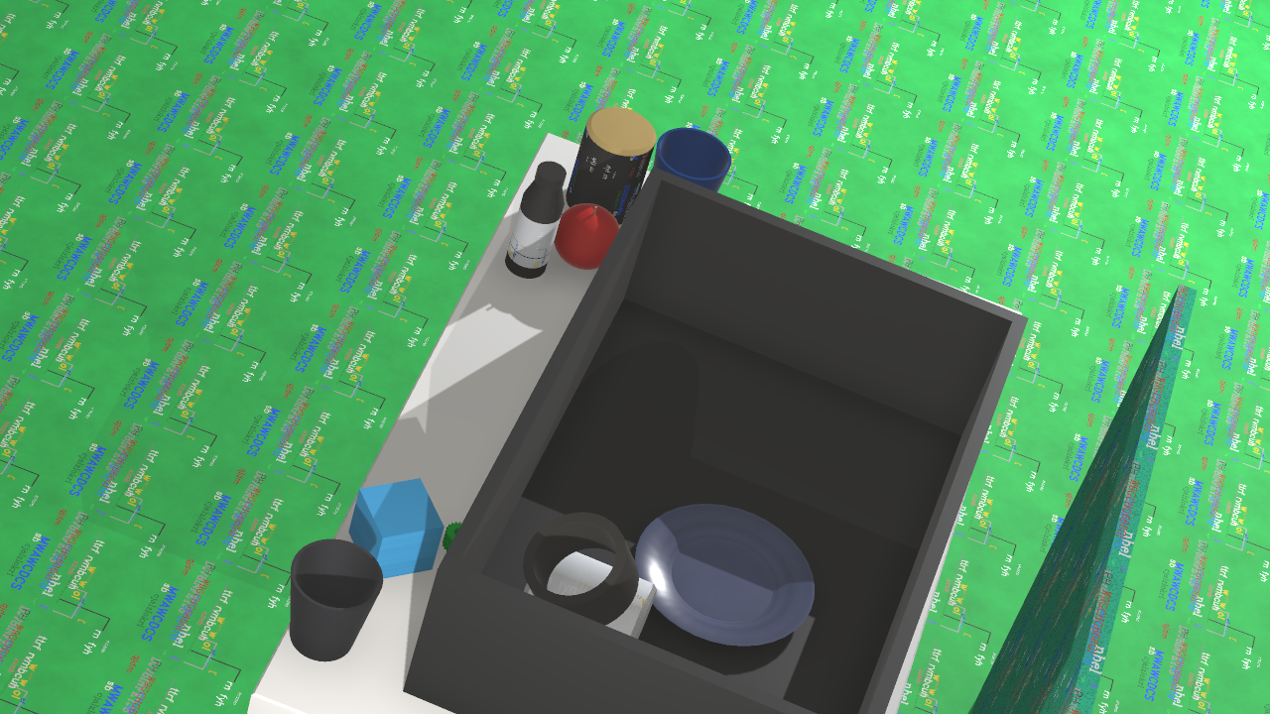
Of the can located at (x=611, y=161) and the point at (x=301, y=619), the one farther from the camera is the can located at (x=611, y=161).
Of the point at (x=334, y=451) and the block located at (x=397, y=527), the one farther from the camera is the point at (x=334, y=451).
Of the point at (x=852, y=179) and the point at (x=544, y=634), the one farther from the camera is the point at (x=852, y=179).
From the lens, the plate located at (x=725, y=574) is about 2.99 meters away.
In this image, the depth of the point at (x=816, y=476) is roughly 3.12 meters.
